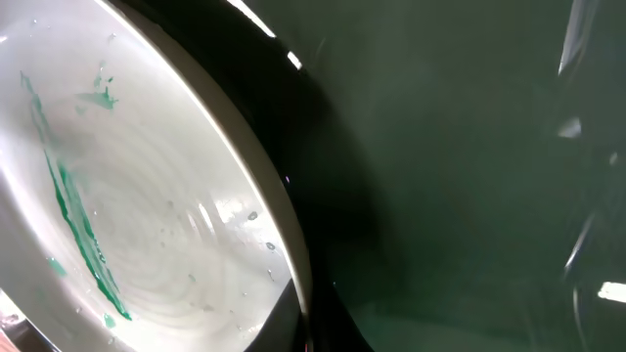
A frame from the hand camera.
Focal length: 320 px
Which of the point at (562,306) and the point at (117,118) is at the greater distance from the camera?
the point at (117,118)

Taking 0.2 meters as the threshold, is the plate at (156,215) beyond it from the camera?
no

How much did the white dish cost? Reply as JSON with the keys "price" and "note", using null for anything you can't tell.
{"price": null, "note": "The photo doesn't show what the dish cost, so I can't tell."}

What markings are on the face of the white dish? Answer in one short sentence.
It has a long green streak and a few smaller green marks.

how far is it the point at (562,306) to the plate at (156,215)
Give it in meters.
0.121 meters

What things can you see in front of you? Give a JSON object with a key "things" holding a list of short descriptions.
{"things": ["white dish with green marks", "dark green glossy surface", "black gripper tips"]}

